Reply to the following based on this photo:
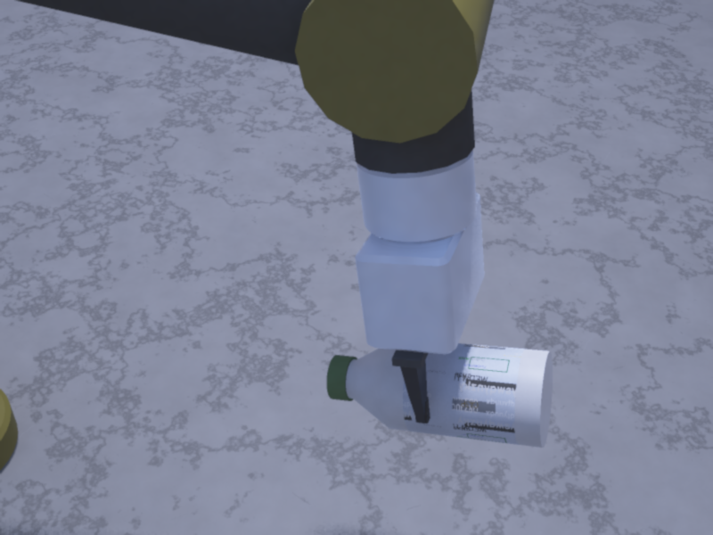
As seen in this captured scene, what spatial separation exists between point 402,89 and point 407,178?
5.3 centimetres

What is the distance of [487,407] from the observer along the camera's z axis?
1.628 feet

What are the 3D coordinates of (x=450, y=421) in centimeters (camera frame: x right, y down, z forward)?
(5.8, 9.4, 50.8)

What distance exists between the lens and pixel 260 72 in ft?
4.195

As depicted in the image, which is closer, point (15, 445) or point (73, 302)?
point (15, 445)

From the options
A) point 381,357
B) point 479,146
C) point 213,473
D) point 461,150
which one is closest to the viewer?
point 461,150

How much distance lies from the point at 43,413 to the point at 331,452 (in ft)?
0.869

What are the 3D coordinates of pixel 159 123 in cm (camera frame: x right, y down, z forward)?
(-27.3, -20.0, 115.0)

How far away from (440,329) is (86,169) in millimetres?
734

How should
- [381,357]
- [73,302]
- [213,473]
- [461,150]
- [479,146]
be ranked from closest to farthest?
[461,150] → [381,357] → [213,473] → [73,302] → [479,146]

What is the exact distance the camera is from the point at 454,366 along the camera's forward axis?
0.509 meters

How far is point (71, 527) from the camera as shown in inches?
26.00

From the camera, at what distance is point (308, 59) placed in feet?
1.304

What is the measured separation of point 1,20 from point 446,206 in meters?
1.210

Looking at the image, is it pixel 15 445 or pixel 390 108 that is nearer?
pixel 390 108

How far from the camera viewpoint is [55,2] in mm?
414

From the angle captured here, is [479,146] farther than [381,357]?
Yes

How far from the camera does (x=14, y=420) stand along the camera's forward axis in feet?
2.366

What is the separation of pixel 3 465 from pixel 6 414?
0.043m

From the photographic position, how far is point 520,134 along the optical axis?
3.809ft

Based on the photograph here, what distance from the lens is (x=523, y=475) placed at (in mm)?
714

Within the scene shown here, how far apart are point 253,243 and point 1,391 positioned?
12.85 inches

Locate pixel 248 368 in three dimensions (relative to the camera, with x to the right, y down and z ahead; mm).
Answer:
(-105, 98, 799)
